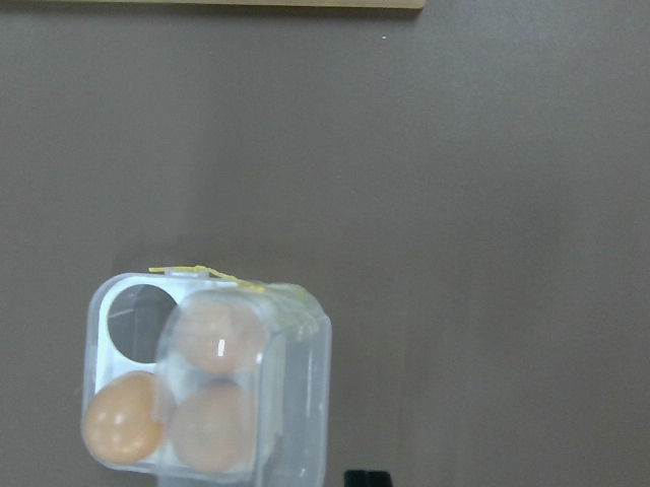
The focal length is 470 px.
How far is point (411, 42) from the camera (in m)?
0.269
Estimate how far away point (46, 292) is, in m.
0.292
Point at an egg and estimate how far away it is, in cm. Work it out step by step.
Position in the image: (120, 431)
Endpoints: (114, 380), (127, 463)
Size in the image = √((127 − 114)² + (463 − 380)²) = 84 px
Real size ≈ 3.9 cm
Distance = focal length × real size / size in the image = 470 × 3.9 / 84 = 21.8 cm
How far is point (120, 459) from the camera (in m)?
0.221
